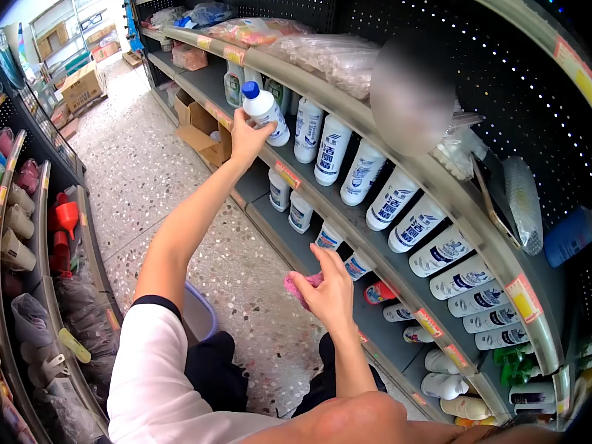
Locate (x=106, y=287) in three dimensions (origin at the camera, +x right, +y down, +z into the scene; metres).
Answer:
(-0.824, 0.284, 0.702)

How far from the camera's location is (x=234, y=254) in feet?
3.072

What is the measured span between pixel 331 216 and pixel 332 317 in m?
0.279

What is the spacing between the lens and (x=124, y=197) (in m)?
0.994

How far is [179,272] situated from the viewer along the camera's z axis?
29.2 cm

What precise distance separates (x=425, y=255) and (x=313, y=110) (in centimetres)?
39.8

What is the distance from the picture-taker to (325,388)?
38.0cm

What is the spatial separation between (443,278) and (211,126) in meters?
0.982

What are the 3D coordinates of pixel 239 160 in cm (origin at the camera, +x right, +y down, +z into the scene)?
(-10.5, -11.6, 40.9)

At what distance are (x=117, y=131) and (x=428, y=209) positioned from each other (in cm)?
198.0

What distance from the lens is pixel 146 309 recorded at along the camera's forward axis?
191 millimetres

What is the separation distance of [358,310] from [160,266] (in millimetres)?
675

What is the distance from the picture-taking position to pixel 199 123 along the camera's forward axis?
857 mm

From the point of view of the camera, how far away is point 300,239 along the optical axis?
0.878 metres

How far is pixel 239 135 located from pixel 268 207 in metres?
0.513

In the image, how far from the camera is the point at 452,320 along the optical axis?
1.444 ft

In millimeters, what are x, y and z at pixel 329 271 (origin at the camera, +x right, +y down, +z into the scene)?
(49, 73, 326)

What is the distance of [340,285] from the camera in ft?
1.041
